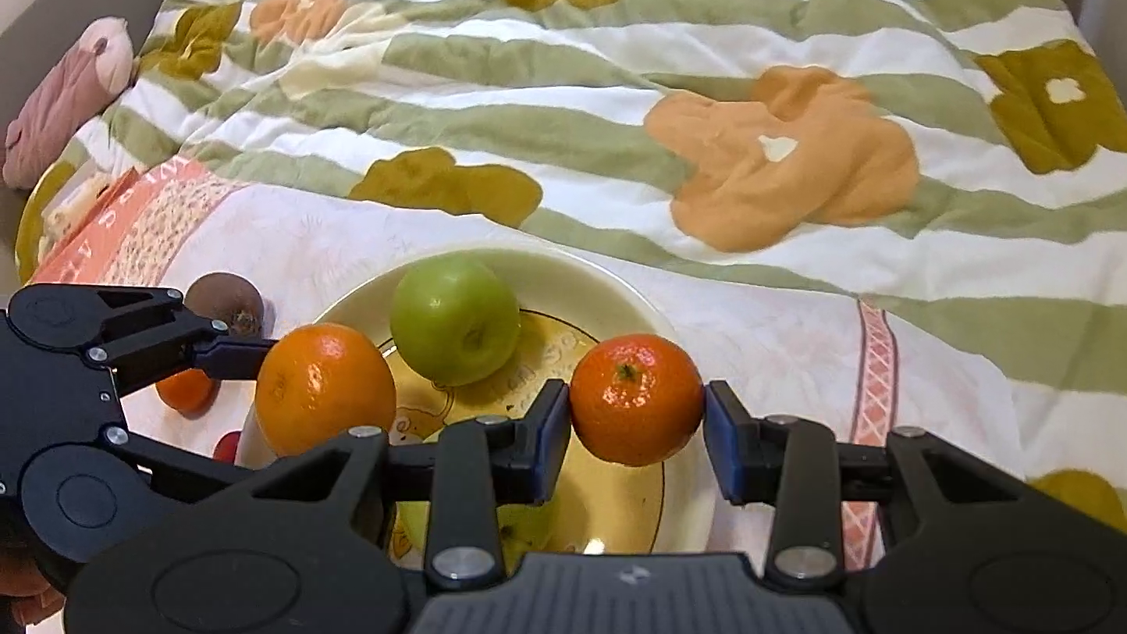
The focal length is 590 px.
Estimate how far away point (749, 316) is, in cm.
25.8
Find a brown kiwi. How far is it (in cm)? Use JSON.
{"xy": [227, 300], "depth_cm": 26.3}
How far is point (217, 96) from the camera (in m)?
0.86
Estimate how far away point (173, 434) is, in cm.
24.8
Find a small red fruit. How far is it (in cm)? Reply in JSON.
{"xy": [229, 446], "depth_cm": 21.6}
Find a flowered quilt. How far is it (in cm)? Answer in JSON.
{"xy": [703, 89], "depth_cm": 63.8}
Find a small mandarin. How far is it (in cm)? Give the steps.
Location: (637, 399)
Endpoints: (636, 333), (636, 467)
Size in the image = 467 - 333 = 134 px
Actual size ≈ 3.2 cm
Depth = focal length × actual size / size in the image = 590 × 3.2 / 134 = 14.1 cm
